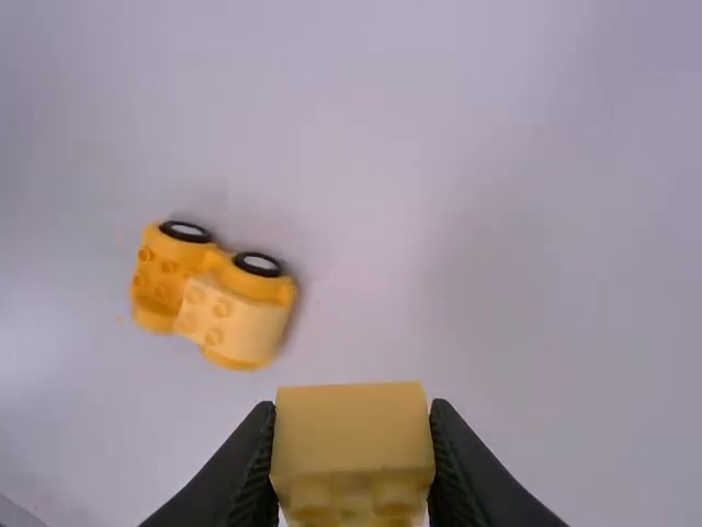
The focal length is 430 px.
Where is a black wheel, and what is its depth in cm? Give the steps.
Position in the image: (183, 231)
Opposite edges: (159, 226), (212, 237)
Size in the image = sqrt((212 - 159)^2 + (237 - 226)^2) = 54 px
Physical size ≈ 2.9 cm
Distance = focal length * physical size / size in the image = 430 * 2.9 / 54 = 23.1 cm
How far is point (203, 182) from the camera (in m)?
0.25
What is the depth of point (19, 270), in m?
0.30
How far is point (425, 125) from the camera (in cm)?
20.8
